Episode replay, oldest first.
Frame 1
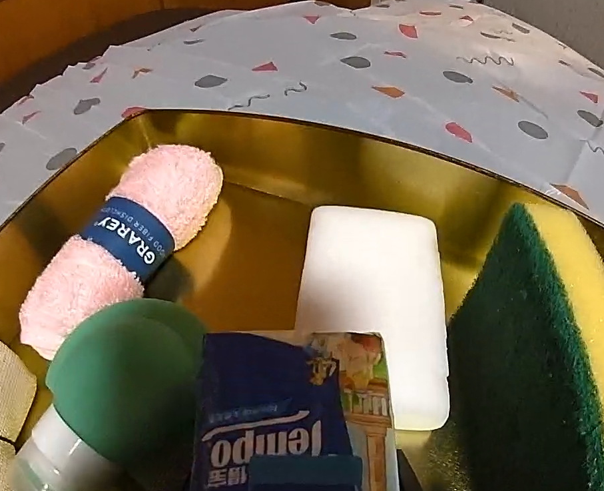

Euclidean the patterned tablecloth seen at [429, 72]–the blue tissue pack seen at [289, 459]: 38.1 centimetres.
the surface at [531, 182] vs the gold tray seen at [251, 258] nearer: The gold tray seen at [251, 258].
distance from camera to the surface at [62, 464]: 9.9 centimetres.
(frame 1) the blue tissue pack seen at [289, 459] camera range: 8.3 centimetres.
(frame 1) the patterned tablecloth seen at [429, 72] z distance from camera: 36.6 centimetres.
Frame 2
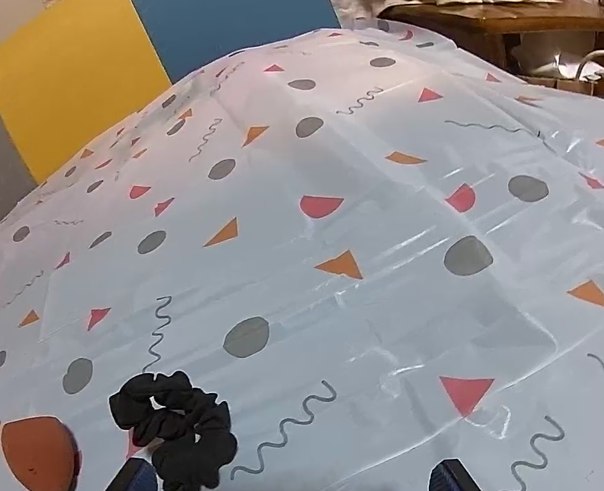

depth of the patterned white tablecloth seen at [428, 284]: 22.7 centimetres.
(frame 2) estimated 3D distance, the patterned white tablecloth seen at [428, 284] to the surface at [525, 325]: 6.0 centimetres.
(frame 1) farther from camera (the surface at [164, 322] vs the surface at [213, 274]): The surface at [213, 274].
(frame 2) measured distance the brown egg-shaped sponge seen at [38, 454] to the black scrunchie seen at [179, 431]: 9.3 centimetres.
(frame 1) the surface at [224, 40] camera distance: 44.1 centimetres.
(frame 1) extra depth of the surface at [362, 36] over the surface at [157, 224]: 26.4 centimetres.
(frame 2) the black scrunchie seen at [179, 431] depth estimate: 18.0 centimetres.
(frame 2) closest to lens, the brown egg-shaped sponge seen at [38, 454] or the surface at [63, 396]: The brown egg-shaped sponge seen at [38, 454].
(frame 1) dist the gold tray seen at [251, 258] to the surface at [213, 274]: 2.0 centimetres.
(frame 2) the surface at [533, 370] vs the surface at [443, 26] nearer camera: The surface at [533, 370].
